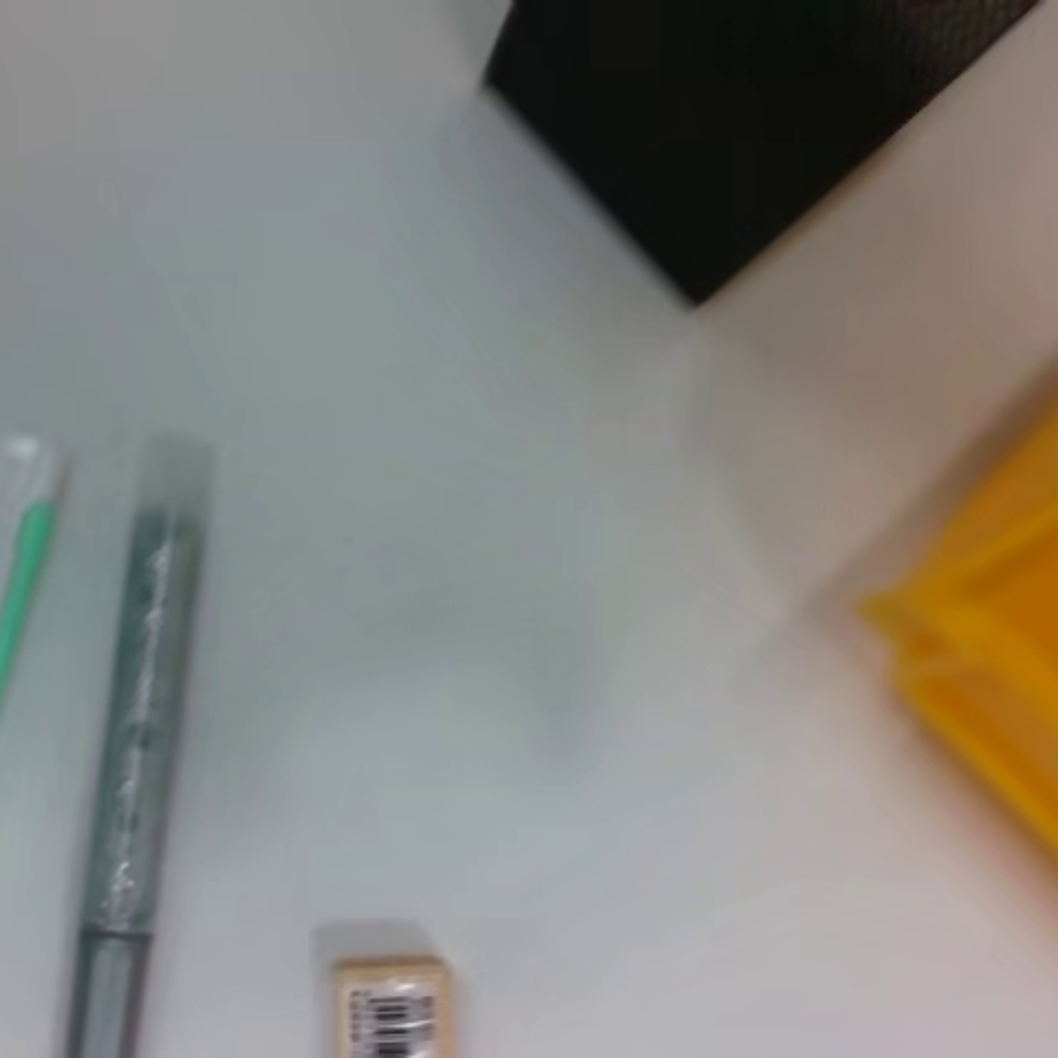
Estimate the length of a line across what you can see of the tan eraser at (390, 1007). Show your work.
True size ≈ 2.2 cm
Opposite edges: (336, 1007), (452, 1007)
Size in pixels = 452 - 336 = 116 px
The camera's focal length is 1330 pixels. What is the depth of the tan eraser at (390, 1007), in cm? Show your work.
Depth = focal length · true size / size in pixels = 1330 · 2.2 / 116 = 25.2 cm
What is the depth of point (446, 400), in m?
0.286
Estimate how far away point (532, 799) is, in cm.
27.3
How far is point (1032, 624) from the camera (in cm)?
29.3
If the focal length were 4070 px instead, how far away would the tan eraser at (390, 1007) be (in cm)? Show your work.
Depth = focal length · true size / size in pixels = 4070 · 2.2 / 116 = 77.2 cm
